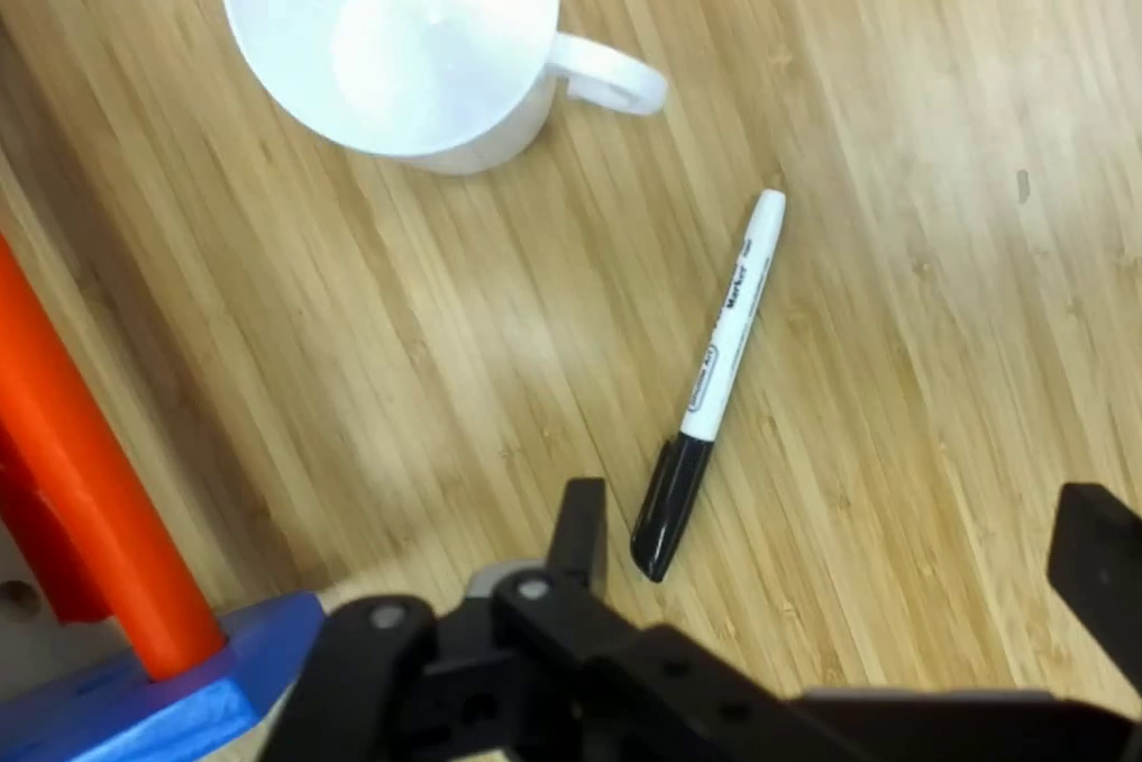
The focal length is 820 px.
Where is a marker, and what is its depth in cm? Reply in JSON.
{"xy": [710, 383], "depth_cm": 27.7}
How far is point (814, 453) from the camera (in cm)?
29.6
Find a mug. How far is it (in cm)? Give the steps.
Position in the image: (412, 72)
Opposite edges: (264, 87), (667, 87)
Size in pixels = 667 - 264 = 403 px
Real size: about 9.2 cm
Depth = focal length * real size / size in pixels = 820 * 9.2 / 403 = 18.7 cm
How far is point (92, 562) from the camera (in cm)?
20.8
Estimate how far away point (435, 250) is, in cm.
27.0
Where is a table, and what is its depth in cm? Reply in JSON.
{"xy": [974, 338], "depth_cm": 29.5}
